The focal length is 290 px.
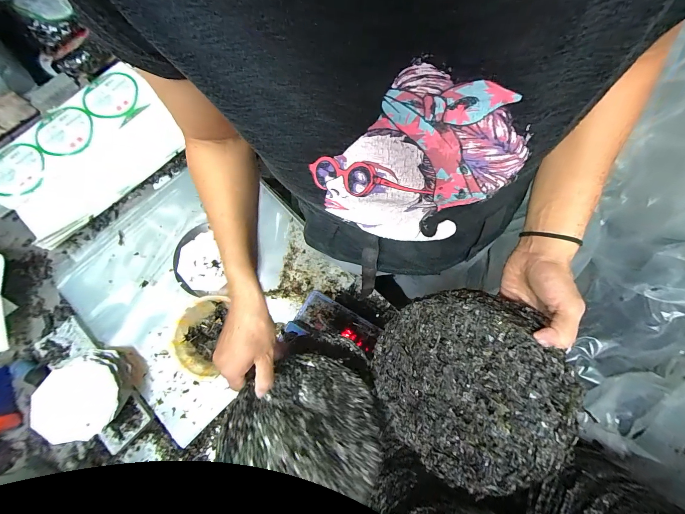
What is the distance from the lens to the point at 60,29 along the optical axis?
89.4 centimetres

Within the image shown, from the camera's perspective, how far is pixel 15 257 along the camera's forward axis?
31.11 inches

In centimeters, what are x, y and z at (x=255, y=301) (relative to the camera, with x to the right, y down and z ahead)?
(-10.2, 5.2, 34.1)

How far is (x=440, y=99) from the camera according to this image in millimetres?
181

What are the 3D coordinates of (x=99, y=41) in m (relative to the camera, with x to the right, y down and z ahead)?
(-0.771, -0.682, 0.927)

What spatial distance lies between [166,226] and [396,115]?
0.816m

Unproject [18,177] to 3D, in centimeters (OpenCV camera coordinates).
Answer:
(-92.0, -22.5, 83.2)

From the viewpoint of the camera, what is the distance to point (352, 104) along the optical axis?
7.20 inches

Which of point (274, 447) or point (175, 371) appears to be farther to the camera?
point (175, 371)

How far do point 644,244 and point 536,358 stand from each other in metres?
0.888

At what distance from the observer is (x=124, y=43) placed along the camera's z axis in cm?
20.7

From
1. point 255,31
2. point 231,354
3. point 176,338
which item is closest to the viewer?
point 255,31

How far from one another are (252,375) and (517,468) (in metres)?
0.302

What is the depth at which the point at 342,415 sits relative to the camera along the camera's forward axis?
392 mm

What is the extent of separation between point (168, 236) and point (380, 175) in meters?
0.793

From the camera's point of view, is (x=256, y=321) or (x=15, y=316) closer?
(x=256, y=321)

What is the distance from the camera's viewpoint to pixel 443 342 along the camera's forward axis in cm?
33.4

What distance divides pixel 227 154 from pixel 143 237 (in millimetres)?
594

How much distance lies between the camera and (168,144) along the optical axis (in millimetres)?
1079

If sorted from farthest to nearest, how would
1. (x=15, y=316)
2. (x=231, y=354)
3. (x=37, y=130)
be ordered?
(x=37, y=130) > (x=15, y=316) > (x=231, y=354)

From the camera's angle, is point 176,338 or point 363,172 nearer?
point 363,172

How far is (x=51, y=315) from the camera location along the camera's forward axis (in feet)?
2.475

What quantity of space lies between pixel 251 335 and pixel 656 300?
989mm
